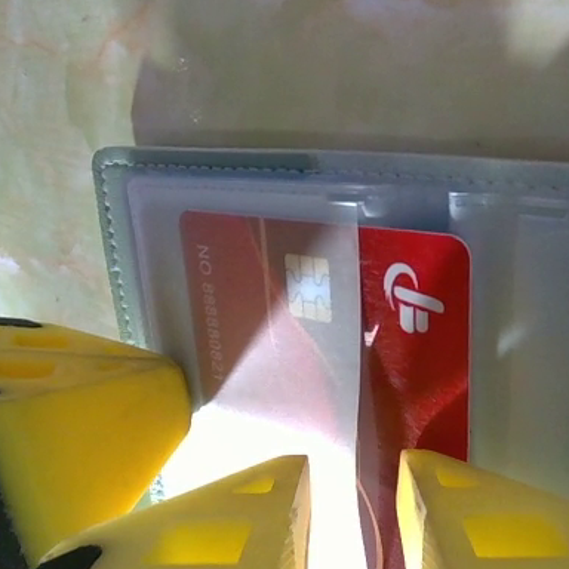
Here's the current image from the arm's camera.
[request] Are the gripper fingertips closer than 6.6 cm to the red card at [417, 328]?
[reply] yes
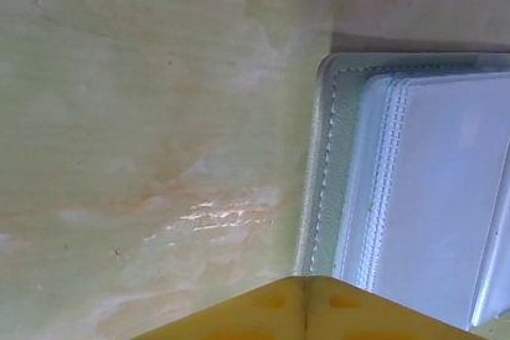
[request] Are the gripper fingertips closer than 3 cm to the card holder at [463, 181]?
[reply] no
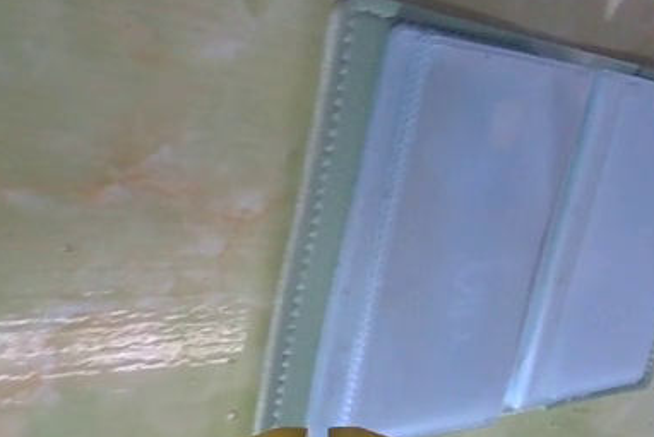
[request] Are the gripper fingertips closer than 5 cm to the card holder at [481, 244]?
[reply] no
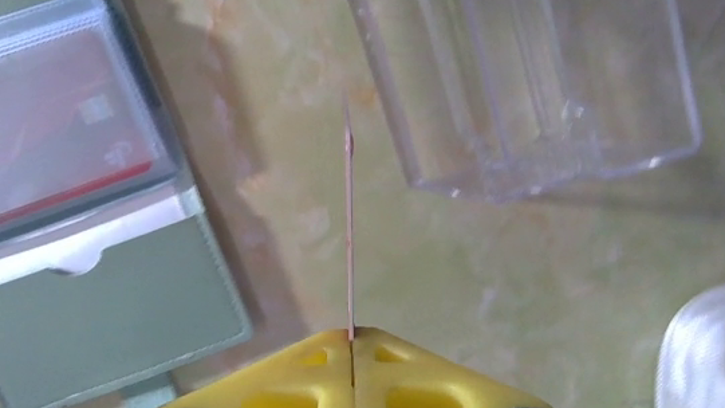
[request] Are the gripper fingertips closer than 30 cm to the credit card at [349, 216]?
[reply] yes
